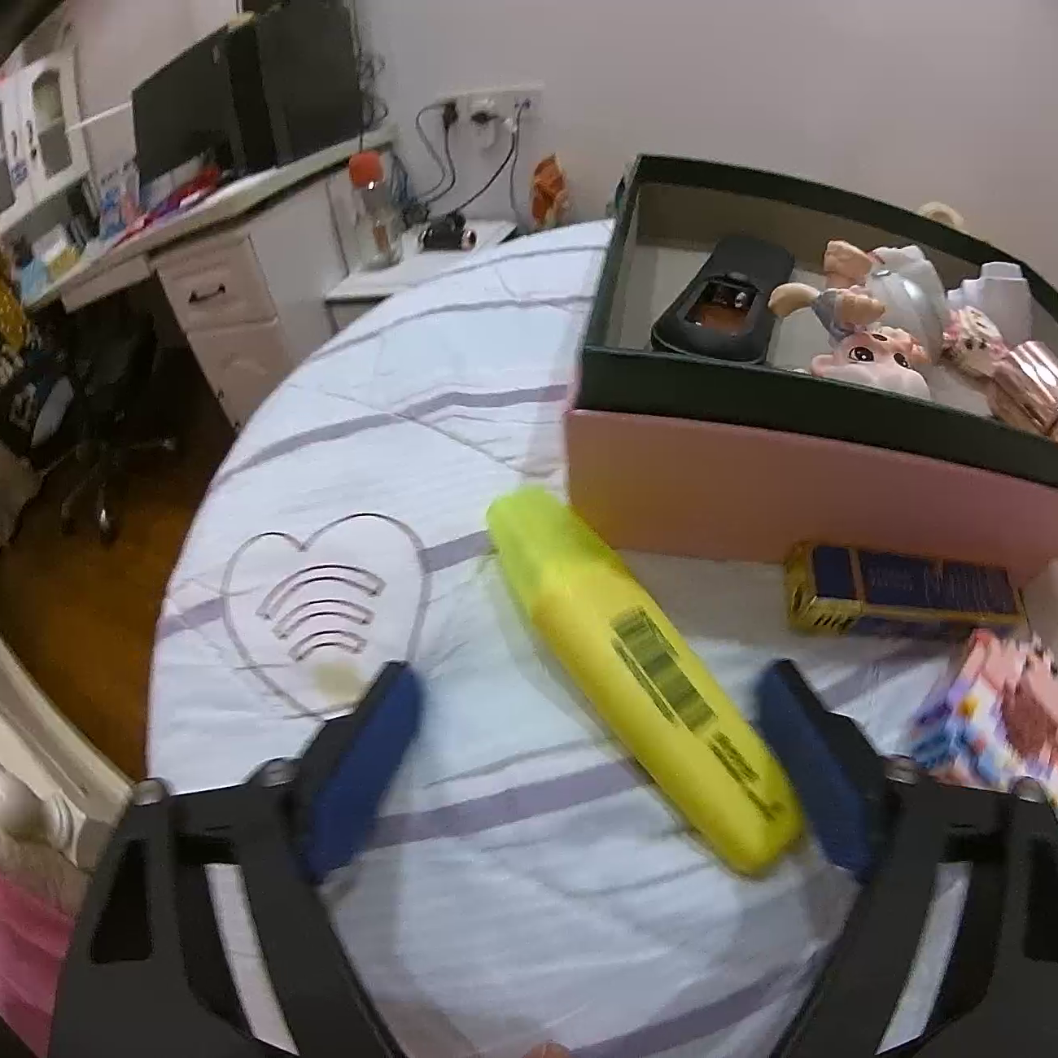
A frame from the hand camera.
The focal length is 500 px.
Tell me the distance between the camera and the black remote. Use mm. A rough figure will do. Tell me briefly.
201 millimetres from the camera.

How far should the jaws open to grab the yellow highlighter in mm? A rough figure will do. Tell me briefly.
About 25 millimetres across.

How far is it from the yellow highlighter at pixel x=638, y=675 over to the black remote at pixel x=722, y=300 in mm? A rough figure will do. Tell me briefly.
About 176 millimetres, straight-line.

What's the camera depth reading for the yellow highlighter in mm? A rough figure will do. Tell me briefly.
Estimated at 98 millimetres.

